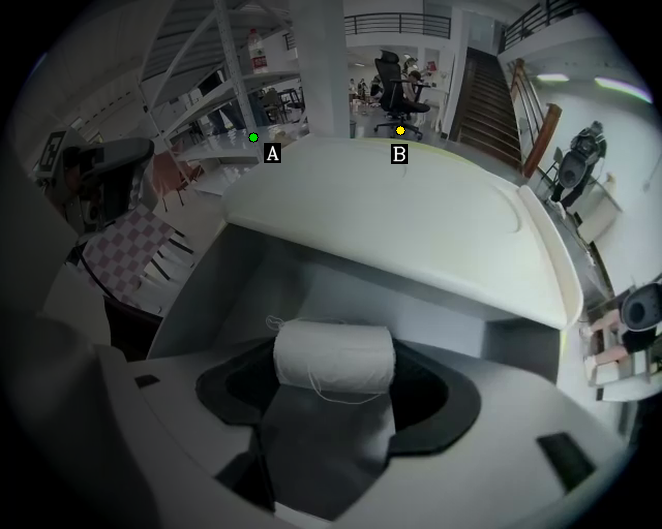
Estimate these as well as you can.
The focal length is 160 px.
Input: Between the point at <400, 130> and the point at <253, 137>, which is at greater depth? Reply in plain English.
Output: I think the point at <400, 130>.
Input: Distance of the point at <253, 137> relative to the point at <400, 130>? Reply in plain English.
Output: Approximately 2181 millimetres.
